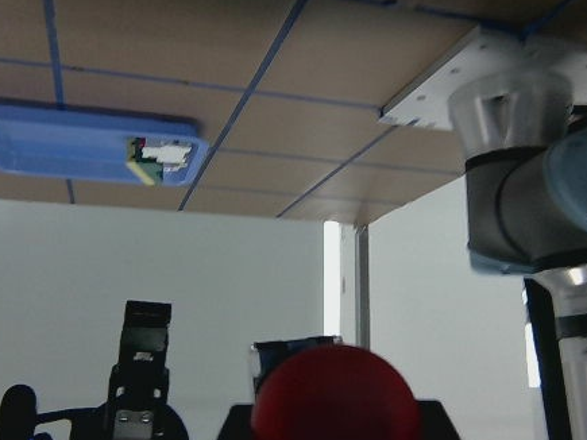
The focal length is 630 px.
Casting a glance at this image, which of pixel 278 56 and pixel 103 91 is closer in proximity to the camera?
pixel 278 56

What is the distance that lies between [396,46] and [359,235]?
0.945m

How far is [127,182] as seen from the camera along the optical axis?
1.239 m

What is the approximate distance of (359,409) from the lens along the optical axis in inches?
5.55

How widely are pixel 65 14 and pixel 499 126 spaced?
0.508 m

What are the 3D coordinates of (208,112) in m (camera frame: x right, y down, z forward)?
(-0.121, -0.153, 0.893)

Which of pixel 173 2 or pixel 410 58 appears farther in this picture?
pixel 410 58

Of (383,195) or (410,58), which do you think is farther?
(383,195)

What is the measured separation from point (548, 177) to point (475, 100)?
0.198 metres

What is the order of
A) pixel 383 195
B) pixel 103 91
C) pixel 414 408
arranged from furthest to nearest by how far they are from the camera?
pixel 383 195
pixel 103 91
pixel 414 408

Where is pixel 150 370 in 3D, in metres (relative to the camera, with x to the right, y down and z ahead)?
(-0.084, 0.088, 0.367)

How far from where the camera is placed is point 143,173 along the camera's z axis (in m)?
1.039

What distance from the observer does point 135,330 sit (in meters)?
0.370

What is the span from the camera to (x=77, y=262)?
242.3cm

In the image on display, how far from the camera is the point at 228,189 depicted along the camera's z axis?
1.294m

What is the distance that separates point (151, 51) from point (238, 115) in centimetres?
20.8

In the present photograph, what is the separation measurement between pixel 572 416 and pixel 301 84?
0.487 meters

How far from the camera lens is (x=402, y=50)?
0.717m

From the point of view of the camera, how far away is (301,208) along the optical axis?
146.0 centimetres

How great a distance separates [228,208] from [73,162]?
0.437m

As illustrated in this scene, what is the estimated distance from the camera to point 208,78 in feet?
2.572

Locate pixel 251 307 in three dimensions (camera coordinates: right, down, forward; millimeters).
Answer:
(-172, 358, 2584)

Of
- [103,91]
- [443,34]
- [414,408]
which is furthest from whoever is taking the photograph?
[103,91]
